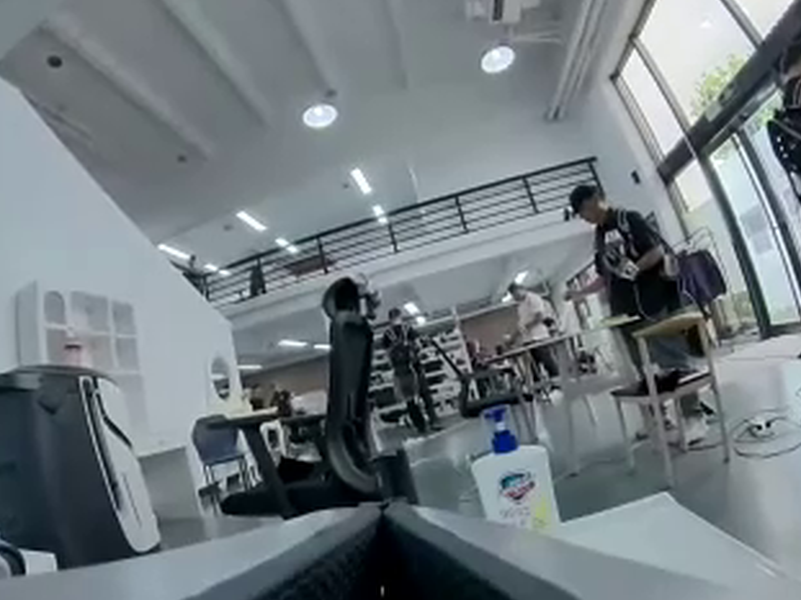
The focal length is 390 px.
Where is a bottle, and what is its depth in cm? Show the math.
Position in the image: (516, 477)
Edges: (475, 476), (547, 464)
Apparent size = √((547 − 475)² + (476 − 464)²) = 73 px
Actual size ≈ 8.5 cm
Distance from the camera = focal length × actual size / apparent size = 390 × 8.5 / 73 = 45.4 cm
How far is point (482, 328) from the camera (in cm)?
715.8
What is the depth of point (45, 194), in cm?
249.7
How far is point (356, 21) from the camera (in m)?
5.035
